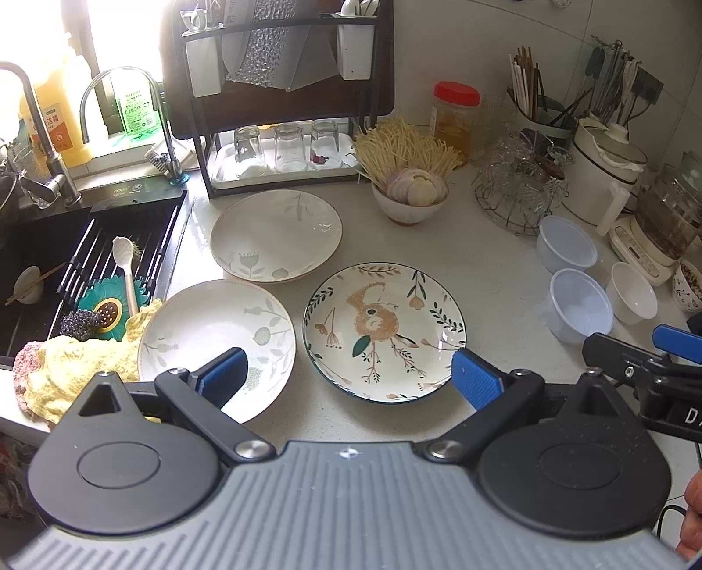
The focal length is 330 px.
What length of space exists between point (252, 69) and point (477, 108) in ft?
1.373

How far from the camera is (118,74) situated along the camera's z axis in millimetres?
483

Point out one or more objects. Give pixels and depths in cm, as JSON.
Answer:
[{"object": "counter", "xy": [482, 263], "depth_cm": 46.8}, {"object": "bird-patterned plate", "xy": [385, 331], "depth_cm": 37.7}, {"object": "pale leaf plate", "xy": [217, 338], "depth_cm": 36.2}]

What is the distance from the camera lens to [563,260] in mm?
424

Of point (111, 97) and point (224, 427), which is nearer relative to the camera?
point (224, 427)

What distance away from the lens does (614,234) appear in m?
0.498

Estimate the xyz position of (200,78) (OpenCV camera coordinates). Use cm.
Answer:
(-21.4, -28.3, 37.3)

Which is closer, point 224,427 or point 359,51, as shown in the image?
point 224,427

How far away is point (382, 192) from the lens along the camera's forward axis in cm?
46.3

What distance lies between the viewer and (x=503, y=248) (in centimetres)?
49.3

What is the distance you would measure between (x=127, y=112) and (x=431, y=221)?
26.76 inches

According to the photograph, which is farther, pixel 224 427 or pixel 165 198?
pixel 165 198

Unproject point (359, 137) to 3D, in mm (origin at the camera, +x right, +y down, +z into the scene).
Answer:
(14, -213, 477)

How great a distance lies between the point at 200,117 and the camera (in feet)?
1.565

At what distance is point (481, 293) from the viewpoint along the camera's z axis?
1.416ft

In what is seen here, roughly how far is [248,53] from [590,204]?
2.215ft

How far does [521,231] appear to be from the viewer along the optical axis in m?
0.514

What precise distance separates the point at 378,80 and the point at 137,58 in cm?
57.5
